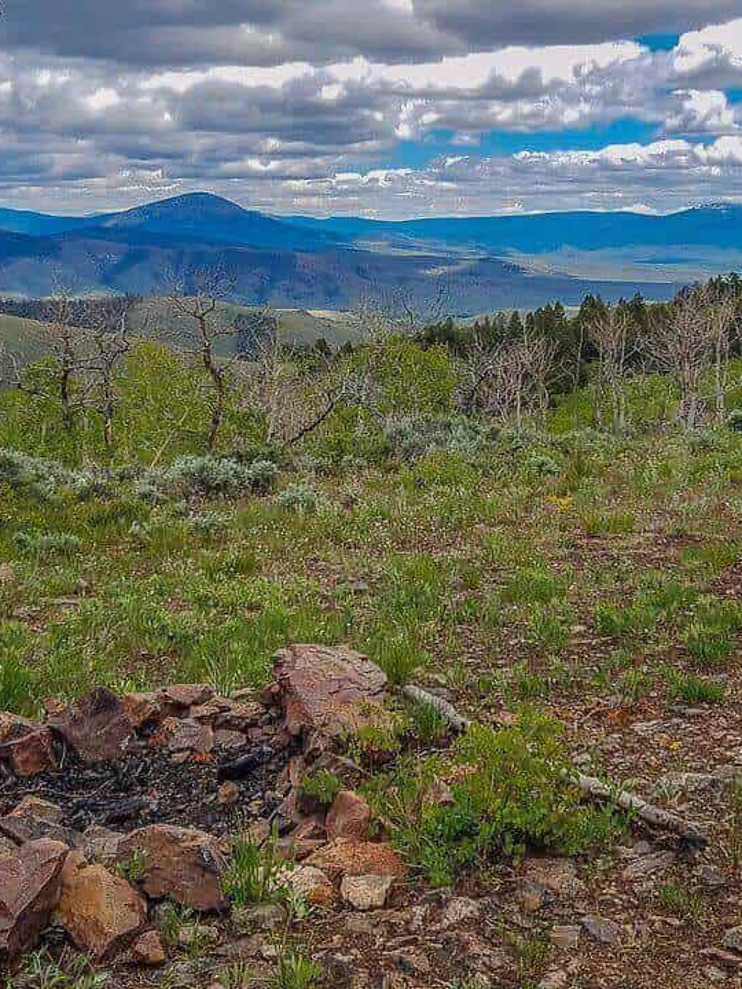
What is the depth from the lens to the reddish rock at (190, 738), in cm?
611.7
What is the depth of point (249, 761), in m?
5.82
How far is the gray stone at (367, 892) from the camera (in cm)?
441.0
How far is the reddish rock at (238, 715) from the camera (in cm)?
643.0
